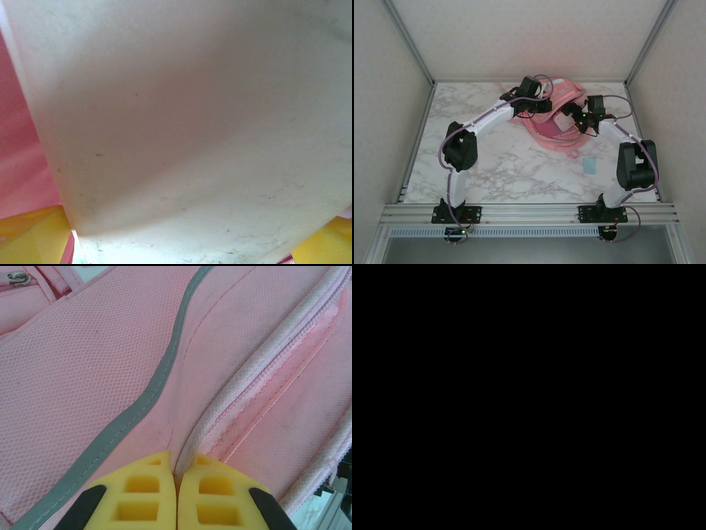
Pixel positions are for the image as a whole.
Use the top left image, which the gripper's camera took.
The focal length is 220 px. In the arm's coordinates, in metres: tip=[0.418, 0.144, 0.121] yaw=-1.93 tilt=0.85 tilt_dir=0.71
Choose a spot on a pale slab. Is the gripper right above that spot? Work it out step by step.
Pale slab: pixel (192, 137)
Where the gripper would land: (176, 216)
Gap right in the image ≈ 0.018 m
Gap up in the image ≈ 0.037 m
Image right, in the arm's axes = (cos(yaw), sin(yaw)) = (cos(-1.93), sin(-1.93)) = (-0.352, -0.936)
Image up, in the arm's axes = (-sin(yaw), cos(yaw)) = (0.936, -0.352)
Move = gap right · image right + gap up · image up = 0.018 · (-0.352, -0.936) + 0.037 · (0.936, -0.352) = (0.028, -0.030) m
Target = tip + move = (0.418, 0.144) + (0.028, -0.030) = (0.446, 0.114) m
Length of the move = √(0.028² + (-0.030)²) = 0.041 m
Lined up (within 0.02 m)? 0.041 ≥ 0.02, so no
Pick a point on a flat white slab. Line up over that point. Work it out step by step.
Flat white slab: pixel (192, 109)
Where the gripper would land: (176, 216)
Gap right in the image ≈ 0.020 m
Gap up in the image ≈ 0.045 m
Image right, in the arm's axes = (cos(yaw), sin(yaw)) = (cos(-1.93), sin(-1.93)) = (-0.352, -0.936)
Image up, in the arm's axes = (-sin(yaw), cos(yaw)) = (0.936, -0.352)
Move = gap right · image right + gap up · image up = 0.020 · (-0.352, -0.936) + 0.045 · (0.936, -0.352) = (0.035, -0.035) m
Target = tip + move = (0.418, 0.144) + (0.035, -0.035) = (0.453, 0.109) m
Length of the move = √(0.035² + (-0.035)²) = 0.049 m
Lined up before the move (within 0.02 m)? 0.049 ≥ 0.02, so no
